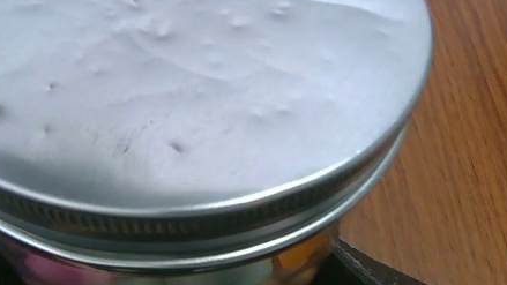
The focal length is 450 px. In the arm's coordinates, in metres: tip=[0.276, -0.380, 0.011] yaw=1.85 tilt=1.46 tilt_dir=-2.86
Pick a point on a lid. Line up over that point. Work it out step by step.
Lid: pixel (148, 61)
Going straight down, the gripper lands at: (173, 234)
Gap right in the image ≈ 0.004 m
Gap up in the image ≈ -0.019 m, ignoring height (the point only appears above the landing spot because of the viewpoint)
Image right, in the arm's axes = (cos(yaw), sin(yaw)) = (cos(1.85), sin(1.85)) = (-0.276, 0.961)
Image up, in the arm's axes = (-sin(yaw), cos(yaw)) = (-0.961, -0.276)
Move = gap right * image right + gap up * image up = 0.004 * (-0.276, 0.961) + (-0.019) * (-0.961, -0.276) = (0.017, 0.009) m
Target = tip + move = (0.276, -0.380) + (0.017, 0.009) = (0.293, -0.371) m
Length of the move = sqrt(0.017^2 + 0.009^2) = 0.019 m
Lined up already (within 0.02 m)? 0.019 < 0.02, so yes
